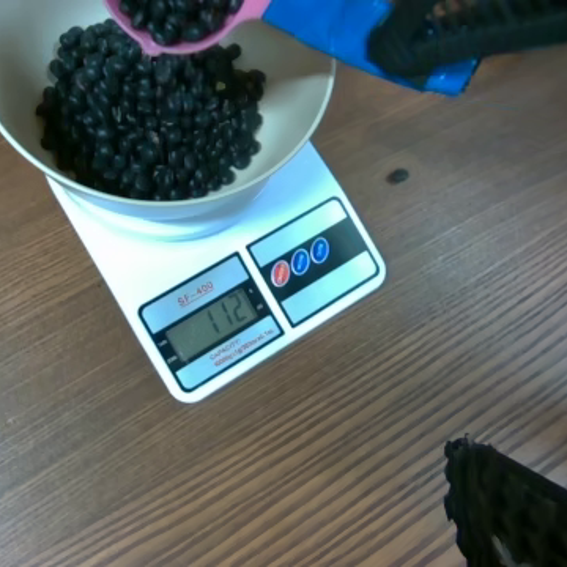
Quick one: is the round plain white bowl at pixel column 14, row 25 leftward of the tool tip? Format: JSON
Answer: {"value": true}
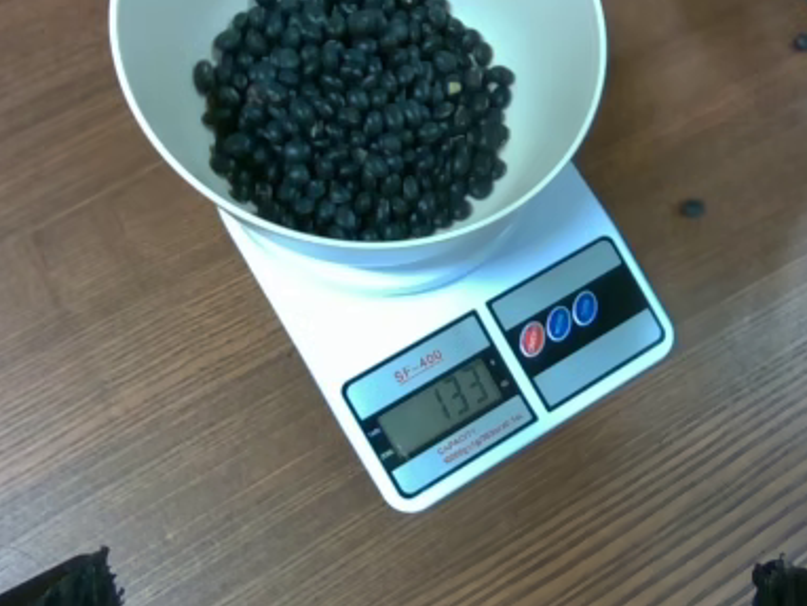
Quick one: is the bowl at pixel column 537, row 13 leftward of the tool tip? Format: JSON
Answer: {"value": false}
